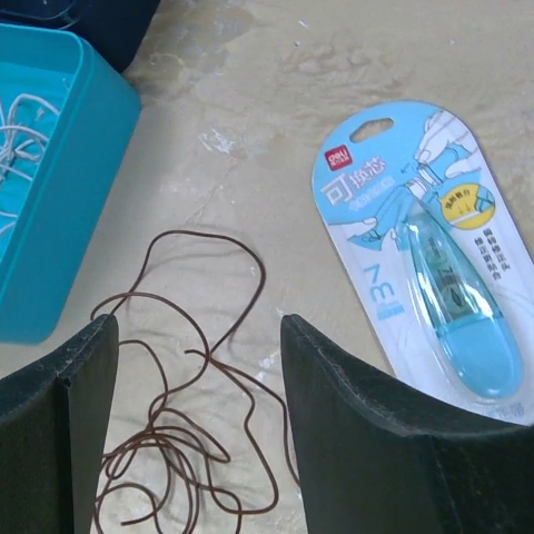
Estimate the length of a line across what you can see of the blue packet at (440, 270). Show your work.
Real size ≈ 7.5 cm
Edges: (363, 306), (518, 235)
Size in pixels = √((518 - 363)² + (306 - 235)²) = 170 px
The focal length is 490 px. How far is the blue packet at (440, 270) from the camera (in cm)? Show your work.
Distance = focal length · real size / size in pixels = 490 · 7.5 / 170 = 21.6 cm
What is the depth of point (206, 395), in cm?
26.0
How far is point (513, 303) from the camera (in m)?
0.211
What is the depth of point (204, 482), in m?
0.252
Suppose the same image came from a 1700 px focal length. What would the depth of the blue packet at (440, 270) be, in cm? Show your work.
Distance = focal length · real size / size in pixels = 1700 · 7.5 / 170 = 75.0 cm
